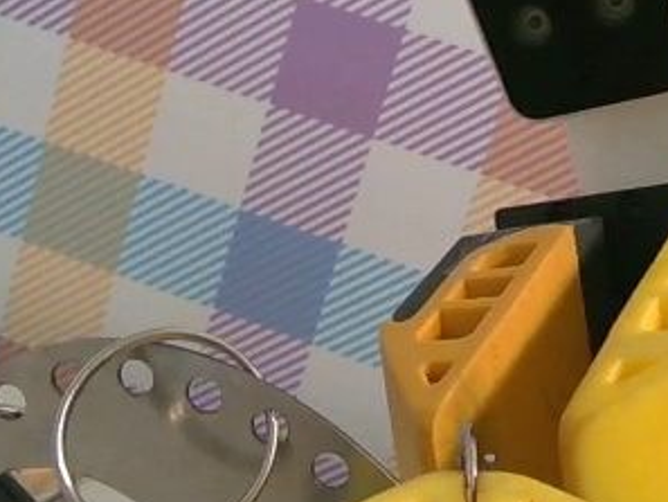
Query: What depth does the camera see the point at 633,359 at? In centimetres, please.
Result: 11.0 cm.
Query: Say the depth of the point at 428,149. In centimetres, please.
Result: 68.1 cm.
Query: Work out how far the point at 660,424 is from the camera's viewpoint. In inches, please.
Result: 4.1 in.
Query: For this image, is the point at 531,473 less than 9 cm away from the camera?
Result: No.
